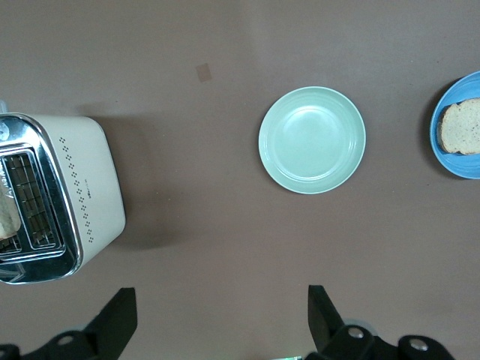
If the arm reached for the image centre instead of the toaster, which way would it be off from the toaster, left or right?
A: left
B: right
B: right
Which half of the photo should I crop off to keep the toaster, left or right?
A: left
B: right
B: right
